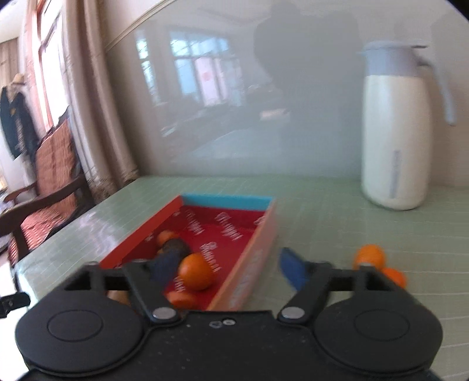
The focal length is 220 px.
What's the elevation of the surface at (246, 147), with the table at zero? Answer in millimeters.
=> Its height is 64 mm.
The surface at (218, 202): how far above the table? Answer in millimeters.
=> It's 43 mm up.
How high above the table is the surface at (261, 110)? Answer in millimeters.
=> Its height is 147 mm.
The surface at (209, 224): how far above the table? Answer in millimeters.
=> It's 0 mm up.
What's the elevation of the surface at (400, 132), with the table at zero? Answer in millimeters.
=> It's 127 mm up.
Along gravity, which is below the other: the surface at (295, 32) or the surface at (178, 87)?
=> It's the surface at (178, 87).
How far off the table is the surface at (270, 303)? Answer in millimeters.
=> Its height is 0 mm.
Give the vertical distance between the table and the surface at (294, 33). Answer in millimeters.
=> It's 305 mm up.
